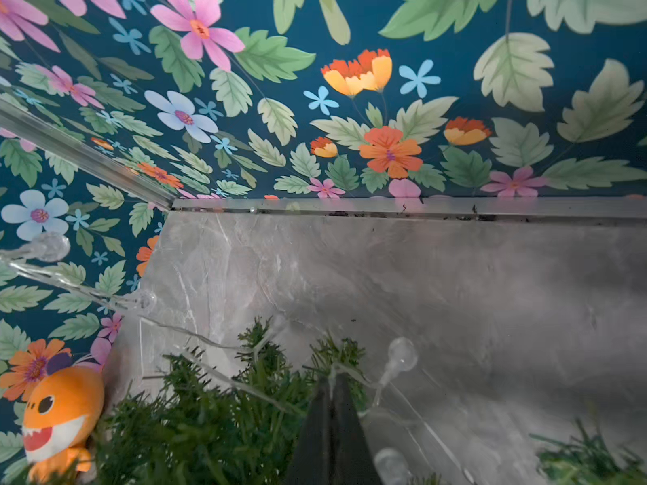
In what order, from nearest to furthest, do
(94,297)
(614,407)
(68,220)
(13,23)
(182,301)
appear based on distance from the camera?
(614,407) < (13,23) < (182,301) < (68,220) < (94,297)

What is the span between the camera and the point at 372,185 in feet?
1.172

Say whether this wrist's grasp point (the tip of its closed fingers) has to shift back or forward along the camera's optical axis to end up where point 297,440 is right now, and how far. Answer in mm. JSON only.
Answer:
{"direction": "back", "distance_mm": 26}

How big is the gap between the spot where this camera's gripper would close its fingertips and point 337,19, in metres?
0.210

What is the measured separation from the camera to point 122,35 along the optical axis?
24.6 centimetres

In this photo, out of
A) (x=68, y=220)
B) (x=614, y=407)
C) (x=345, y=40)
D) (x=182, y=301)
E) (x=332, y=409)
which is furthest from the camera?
(x=68, y=220)

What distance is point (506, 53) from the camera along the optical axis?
17.1 centimetres

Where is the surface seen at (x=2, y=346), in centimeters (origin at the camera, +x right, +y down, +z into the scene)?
(-57.5, 17.4, 49.5)

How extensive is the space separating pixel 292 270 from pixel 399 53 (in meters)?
0.293

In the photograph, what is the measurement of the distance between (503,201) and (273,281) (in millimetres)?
316

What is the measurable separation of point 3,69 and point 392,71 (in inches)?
19.85

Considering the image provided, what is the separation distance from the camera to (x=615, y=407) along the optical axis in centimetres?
21.7

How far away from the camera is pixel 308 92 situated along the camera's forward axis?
246mm

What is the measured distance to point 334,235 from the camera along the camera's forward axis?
0.400 m

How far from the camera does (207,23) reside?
0.695ft

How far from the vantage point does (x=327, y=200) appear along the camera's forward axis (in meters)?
0.427

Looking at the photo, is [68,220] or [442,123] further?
[68,220]

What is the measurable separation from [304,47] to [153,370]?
0.520m

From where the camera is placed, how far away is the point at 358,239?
1.245 ft

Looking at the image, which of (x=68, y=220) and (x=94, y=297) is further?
(x=94, y=297)

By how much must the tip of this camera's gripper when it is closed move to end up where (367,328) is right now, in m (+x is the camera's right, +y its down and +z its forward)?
(0.053, 0.048, 0.233)

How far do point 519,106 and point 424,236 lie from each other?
0.164 metres

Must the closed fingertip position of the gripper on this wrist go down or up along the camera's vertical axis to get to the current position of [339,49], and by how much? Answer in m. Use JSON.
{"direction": "up", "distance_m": 0.184}

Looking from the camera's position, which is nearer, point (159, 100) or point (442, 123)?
point (442, 123)

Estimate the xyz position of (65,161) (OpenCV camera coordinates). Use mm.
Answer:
(-511, -151, 537)

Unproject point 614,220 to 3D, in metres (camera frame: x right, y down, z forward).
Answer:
(0.278, -0.020, 0.256)

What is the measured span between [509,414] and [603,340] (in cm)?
9.9
